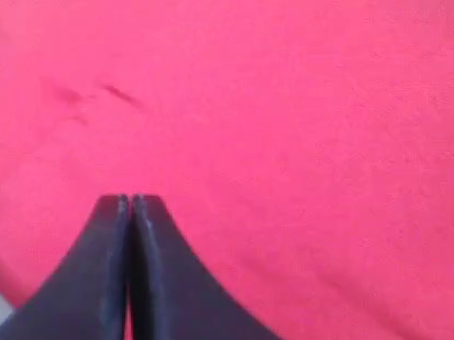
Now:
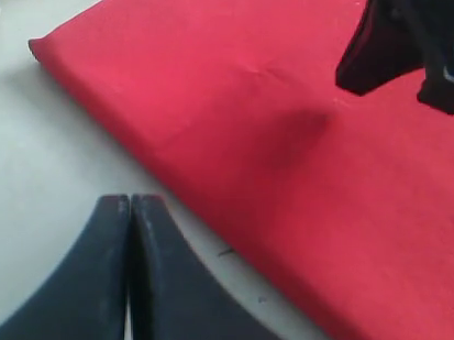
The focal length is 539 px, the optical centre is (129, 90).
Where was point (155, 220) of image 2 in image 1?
on the gripper
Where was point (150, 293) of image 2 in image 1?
on the gripper
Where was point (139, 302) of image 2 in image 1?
on the gripper
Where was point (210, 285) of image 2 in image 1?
on the gripper
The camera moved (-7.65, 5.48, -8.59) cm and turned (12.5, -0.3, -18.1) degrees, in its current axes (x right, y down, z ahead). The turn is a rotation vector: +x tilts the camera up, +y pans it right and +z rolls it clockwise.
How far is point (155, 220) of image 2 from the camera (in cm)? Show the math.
In image 1: it moves with the camera, so can't triangulate
Depth ≈ 10.2 cm
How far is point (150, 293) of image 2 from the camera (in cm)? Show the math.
In image 1: it moves with the camera, so can't triangulate
Depth ≈ 7.9 cm
